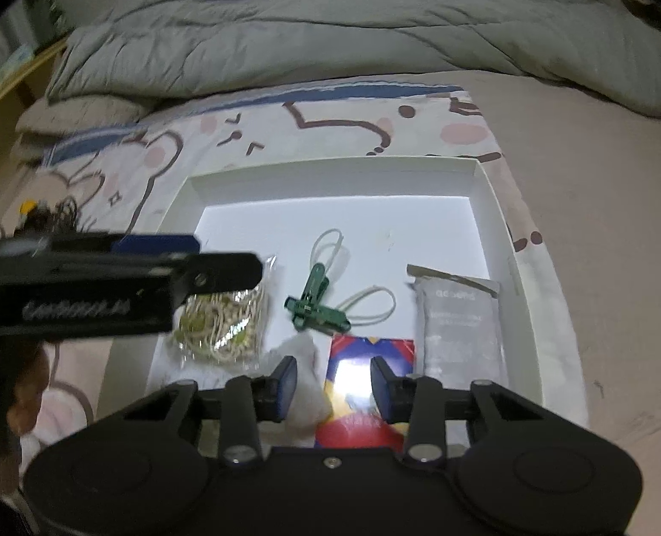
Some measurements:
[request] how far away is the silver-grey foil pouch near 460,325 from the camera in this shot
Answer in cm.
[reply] 21.3 centimeters
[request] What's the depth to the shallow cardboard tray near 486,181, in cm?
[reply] 26.1 centimeters
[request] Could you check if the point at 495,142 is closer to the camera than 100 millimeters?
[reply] No
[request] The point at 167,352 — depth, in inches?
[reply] 10.0 inches
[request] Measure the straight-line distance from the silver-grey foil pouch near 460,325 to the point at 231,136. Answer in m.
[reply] 0.394 meters
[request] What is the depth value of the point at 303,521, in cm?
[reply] 3.7 centimeters
